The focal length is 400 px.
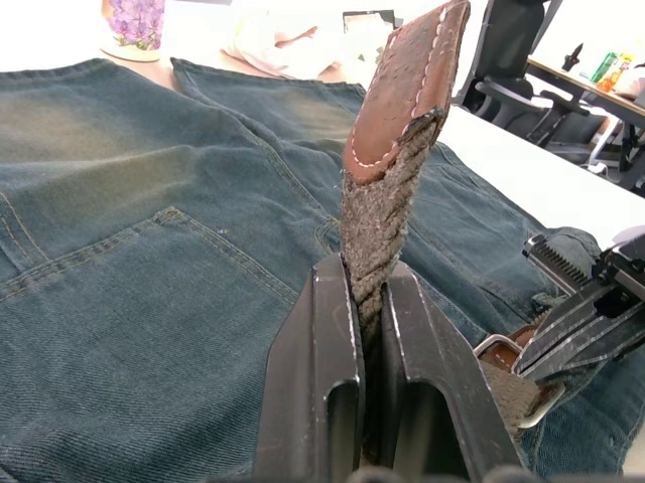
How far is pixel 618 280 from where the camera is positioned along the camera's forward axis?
20.1 cm

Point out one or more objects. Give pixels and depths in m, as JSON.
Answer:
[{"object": "belt", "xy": [388, 202], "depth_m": 0.073}]

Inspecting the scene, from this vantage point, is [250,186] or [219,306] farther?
[250,186]

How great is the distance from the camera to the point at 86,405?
0.16m

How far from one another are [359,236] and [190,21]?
67.1 centimetres

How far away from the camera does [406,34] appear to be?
92mm

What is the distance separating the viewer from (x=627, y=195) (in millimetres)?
631

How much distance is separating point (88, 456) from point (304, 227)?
0.606ft

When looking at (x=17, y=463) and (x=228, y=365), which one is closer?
(x=17, y=463)

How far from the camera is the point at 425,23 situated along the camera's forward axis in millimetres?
87

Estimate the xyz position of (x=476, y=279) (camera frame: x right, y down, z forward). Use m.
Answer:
(0.119, 0.028, 0.304)

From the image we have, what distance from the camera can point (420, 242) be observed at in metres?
0.33

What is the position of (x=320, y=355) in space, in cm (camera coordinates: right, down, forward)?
(0.0, 1.7, 6.1)

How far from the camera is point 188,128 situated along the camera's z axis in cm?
33.6

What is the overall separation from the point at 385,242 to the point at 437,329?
0.02 metres

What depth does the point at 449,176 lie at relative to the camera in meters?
0.46

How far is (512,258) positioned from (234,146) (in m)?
0.26

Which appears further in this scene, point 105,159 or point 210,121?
point 210,121
